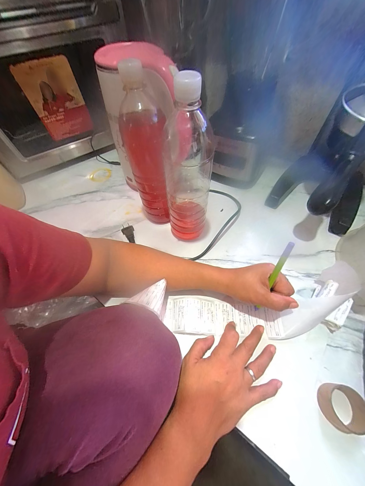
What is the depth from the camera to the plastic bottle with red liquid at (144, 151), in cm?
33.5
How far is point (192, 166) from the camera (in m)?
0.27
